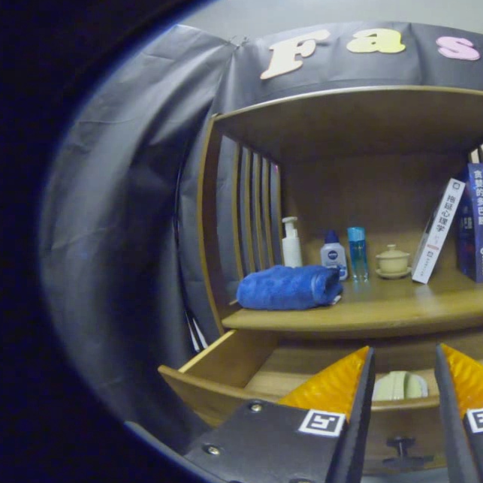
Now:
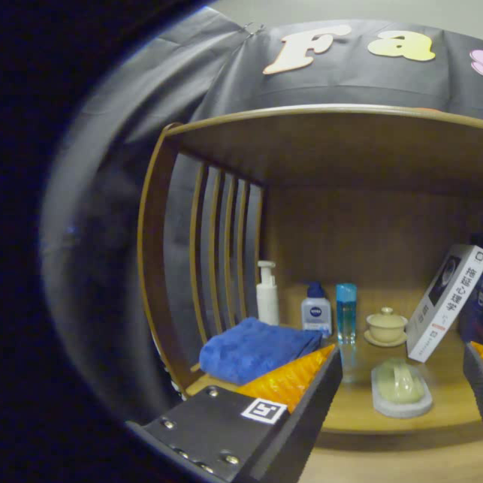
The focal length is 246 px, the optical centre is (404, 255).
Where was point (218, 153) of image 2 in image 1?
[250, 134]
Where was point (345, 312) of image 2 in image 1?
[357, 251]
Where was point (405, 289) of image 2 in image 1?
[405, 232]
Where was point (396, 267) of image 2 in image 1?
[396, 215]
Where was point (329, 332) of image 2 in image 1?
[346, 273]
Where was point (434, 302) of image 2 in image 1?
[428, 231]
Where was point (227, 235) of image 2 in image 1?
[257, 197]
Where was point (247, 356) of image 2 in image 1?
[279, 278]
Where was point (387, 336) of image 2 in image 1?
[393, 268]
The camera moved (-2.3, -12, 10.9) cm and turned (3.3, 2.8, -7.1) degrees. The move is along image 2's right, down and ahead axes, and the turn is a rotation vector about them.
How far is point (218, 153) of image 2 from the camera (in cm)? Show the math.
Same point in image 1: (250, 134)
Lens distortion: too large to triangulate
Estimated depth ≈ 24.1 cm
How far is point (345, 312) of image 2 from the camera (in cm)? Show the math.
Same point in image 1: (357, 251)
Lens distortion: too large to triangulate
Estimated depth ≈ 45.3 cm
